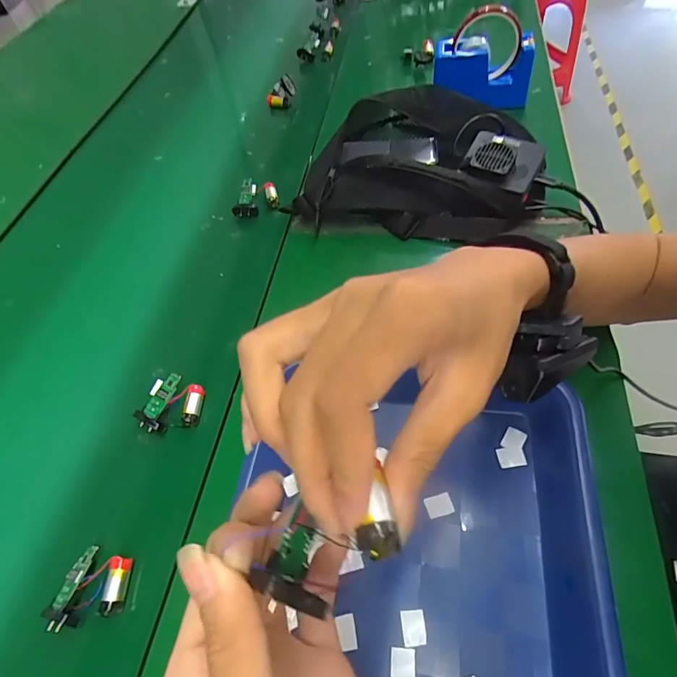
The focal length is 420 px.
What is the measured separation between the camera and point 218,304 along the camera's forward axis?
48.0 cm

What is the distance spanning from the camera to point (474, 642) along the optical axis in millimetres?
275

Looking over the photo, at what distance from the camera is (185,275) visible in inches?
19.86

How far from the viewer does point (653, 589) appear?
1.134 ft

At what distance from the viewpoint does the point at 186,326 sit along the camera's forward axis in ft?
1.52

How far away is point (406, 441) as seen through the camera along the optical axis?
0.16m

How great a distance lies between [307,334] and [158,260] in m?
0.42

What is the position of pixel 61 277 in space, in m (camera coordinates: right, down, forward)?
(-0.339, -0.075, 0.520)

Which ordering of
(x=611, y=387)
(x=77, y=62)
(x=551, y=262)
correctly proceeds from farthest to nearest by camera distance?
(x=77, y=62) → (x=611, y=387) → (x=551, y=262)

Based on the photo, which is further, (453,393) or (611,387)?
(611,387)

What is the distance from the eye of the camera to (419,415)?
0.543 ft

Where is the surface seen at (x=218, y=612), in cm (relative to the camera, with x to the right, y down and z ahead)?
(-3.7, 8.5, 13.1)

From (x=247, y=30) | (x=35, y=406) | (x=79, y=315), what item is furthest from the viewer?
(x=247, y=30)

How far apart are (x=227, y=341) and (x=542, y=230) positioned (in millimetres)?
374

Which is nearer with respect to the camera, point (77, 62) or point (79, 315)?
point (79, 315)

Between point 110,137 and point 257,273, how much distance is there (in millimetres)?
523

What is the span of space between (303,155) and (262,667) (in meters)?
0.64

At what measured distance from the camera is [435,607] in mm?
287

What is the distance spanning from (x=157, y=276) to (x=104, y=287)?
6.0 centimetres

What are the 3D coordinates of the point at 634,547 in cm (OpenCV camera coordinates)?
(25.2, 17.8, 36.1)

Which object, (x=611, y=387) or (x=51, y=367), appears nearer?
(x=611, y=387)

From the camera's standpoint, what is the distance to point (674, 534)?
1.186 ft

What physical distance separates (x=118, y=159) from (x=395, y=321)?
2.765 feet
